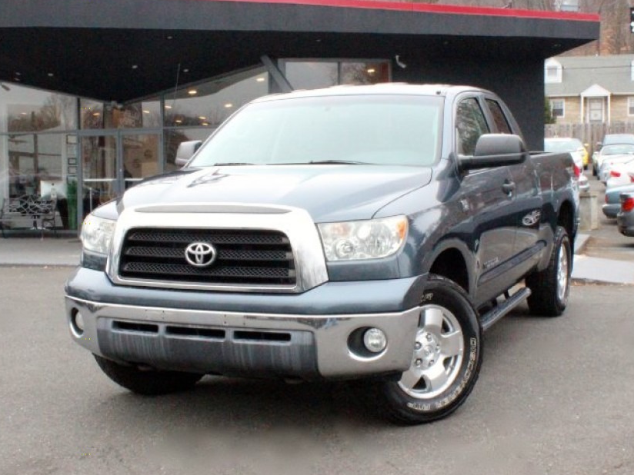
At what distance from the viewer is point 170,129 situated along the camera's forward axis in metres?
19.0

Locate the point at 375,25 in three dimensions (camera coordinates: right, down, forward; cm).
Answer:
(102, -370, 1527)

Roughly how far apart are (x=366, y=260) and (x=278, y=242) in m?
0.45

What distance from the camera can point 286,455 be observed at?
14.5ft

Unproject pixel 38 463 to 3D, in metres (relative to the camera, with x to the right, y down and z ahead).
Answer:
(-1.39, 1.13, 4.35)

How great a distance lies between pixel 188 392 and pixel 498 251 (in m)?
2.30

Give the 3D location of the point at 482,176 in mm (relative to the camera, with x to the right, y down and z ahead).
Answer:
(1096, -406, 5785)

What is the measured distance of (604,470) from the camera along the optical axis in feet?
13.5

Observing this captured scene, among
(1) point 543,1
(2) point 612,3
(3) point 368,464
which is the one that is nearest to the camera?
(3) point 368,464

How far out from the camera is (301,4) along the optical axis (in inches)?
587

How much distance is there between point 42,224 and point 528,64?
11.3 meters

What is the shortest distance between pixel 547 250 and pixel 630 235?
8976 millimetres

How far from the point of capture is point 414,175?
5.03m

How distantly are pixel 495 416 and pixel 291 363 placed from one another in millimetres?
1424

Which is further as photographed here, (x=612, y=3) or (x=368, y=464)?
(x=612, y=3)

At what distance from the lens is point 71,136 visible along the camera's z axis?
20204mm

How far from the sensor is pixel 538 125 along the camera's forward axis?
712 inches

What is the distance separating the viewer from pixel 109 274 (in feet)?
15.6

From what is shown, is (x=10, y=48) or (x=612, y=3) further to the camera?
(x=612, y=3)

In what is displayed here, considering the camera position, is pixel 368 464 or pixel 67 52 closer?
pixel 368 464

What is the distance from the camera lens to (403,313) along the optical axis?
4.30 metres

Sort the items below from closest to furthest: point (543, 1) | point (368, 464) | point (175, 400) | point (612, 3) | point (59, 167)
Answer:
point (368, 464) < point (175, 400) < point (59, 167) < point (543, 1) < point (612, 3)

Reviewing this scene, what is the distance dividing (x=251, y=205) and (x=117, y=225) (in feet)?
2.70
